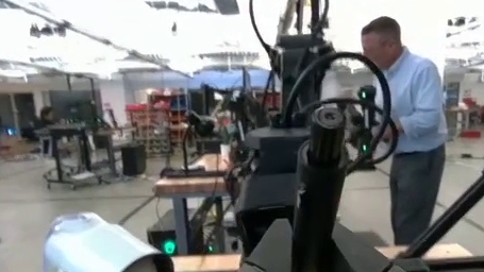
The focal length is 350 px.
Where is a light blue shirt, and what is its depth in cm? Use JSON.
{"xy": [414, 77], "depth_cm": 159.2}
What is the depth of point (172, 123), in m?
5.578
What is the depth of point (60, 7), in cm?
472.2
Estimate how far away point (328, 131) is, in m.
0.073
